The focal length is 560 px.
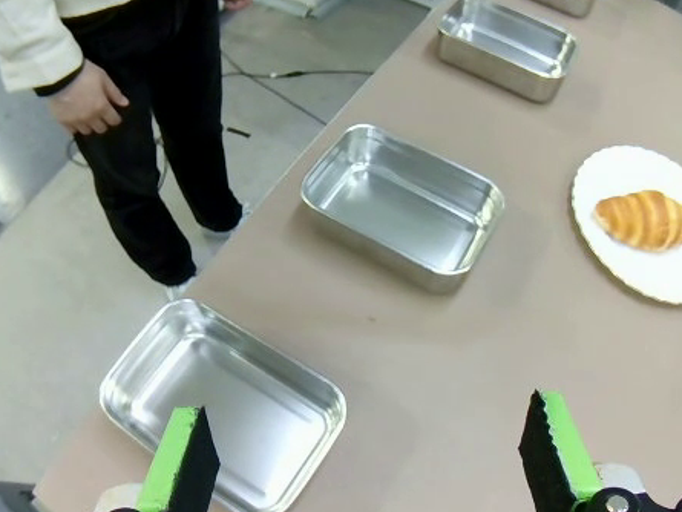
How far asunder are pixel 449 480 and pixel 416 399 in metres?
0.080

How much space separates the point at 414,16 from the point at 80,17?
178.9 cm

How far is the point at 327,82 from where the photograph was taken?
1.975m

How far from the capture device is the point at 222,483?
43.5cm

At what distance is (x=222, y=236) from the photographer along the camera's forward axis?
5.249 feet

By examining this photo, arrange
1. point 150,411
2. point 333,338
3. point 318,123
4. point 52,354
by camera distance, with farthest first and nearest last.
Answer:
point 318,123, point 52,354, point 333,338, point 150,411

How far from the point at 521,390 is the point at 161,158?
154.0 centimetres

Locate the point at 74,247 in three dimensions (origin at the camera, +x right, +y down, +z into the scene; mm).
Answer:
(-840, -30, 1617)

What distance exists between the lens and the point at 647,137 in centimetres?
67.8

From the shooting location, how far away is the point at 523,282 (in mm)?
554

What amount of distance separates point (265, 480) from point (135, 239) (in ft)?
3.118

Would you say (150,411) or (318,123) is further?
(318,123)

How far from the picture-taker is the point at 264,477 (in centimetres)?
44.3

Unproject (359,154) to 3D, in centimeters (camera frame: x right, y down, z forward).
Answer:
(2.0, -11.1, 59.9)

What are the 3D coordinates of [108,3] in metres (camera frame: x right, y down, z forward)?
(-0.330, -0.362, 0.690)

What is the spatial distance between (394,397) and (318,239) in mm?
181

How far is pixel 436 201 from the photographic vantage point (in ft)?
1.957

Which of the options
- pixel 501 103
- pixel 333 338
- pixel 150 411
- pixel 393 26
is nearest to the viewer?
pixel 150 411

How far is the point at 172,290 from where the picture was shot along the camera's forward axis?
1.535 metres

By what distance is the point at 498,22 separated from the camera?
0.752 meters

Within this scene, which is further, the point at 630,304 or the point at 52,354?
the point at 52,354

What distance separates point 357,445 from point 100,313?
126.7cm
